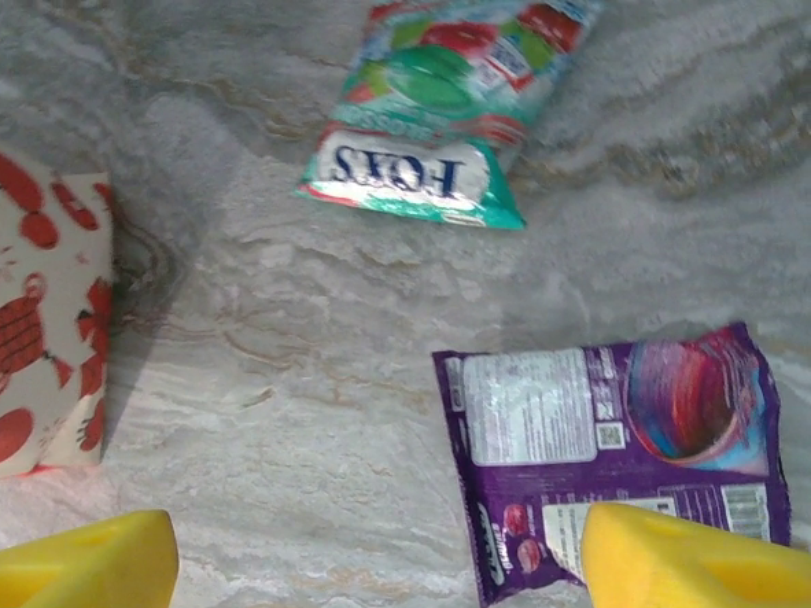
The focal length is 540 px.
Operator: Suppose the teal packet at (x=449, y=81) is centered in the frame; which way should the camera turn to center the red packet at (x=22, y=232) instead, right or left?
Robot: left
Operator: If the red packet at (x=22, y=232) and the teal packet at (x=449, y=81) swapped places, which way would the teal packet at (x=449, y=81) have to move across the image, right or left?
Robot: left
Operator: Does a band rising from the image's bottom edge touch the teal packet at (x=449, y=81) before it touches the red packet at (x=22, y=232)?
Robot: no
